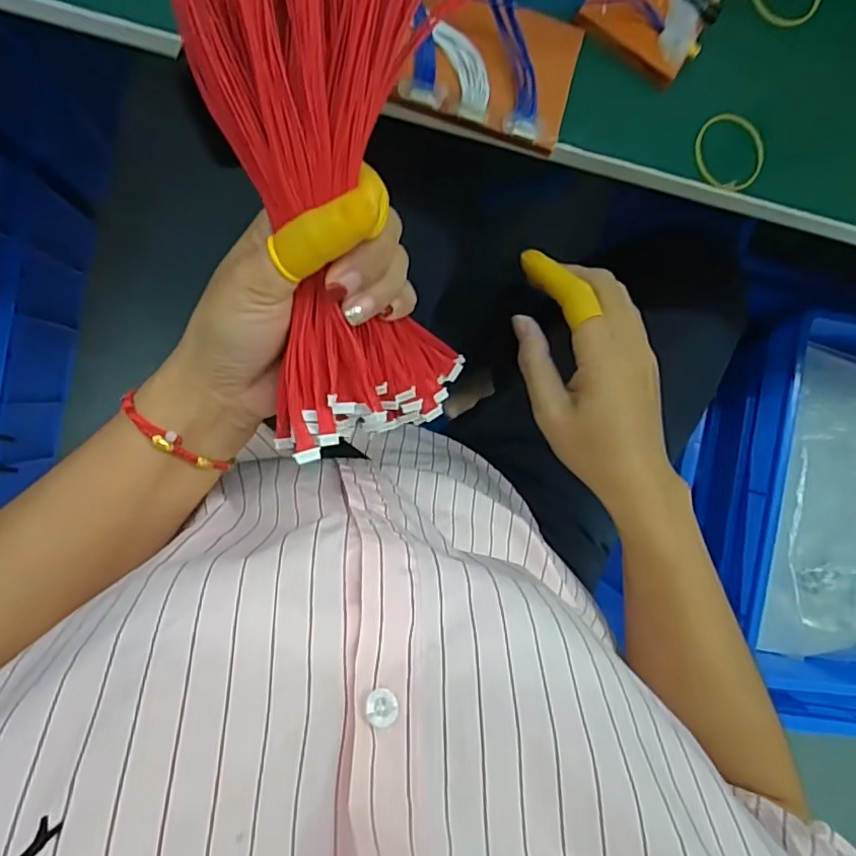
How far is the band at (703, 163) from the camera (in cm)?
37.2
